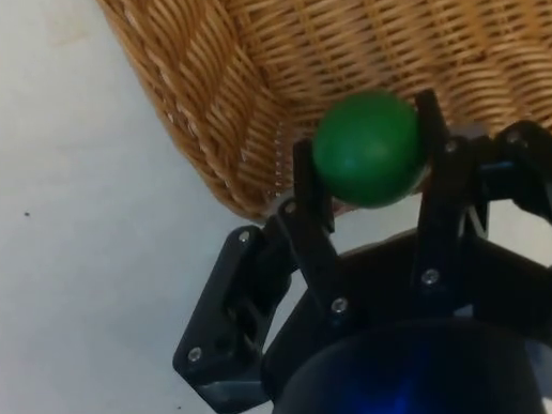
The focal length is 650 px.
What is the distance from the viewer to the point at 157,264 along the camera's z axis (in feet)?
1.296

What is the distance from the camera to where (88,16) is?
12.33 inches

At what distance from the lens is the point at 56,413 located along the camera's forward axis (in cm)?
48.5

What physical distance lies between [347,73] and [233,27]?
5.7cm

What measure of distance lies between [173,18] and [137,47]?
2.2cm

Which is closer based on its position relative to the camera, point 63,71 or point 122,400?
point 63,71

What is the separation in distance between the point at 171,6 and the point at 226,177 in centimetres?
7.4

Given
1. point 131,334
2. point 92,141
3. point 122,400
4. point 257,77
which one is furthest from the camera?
point 122,400

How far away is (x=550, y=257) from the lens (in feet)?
1.199

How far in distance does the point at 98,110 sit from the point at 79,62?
2.6 cm

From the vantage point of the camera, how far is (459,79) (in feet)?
0.973

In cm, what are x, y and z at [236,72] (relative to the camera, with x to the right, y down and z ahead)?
(-1.8, -6.3, 30.8)

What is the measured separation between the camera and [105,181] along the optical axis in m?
0.364

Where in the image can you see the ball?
[367, 148]

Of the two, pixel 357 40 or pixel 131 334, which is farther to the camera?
pixel 131 334

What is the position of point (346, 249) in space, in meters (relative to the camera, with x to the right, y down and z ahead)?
(0.041, 0.025, 0.375)

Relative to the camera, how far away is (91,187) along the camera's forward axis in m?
0.367

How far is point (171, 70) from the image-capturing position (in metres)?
0.268
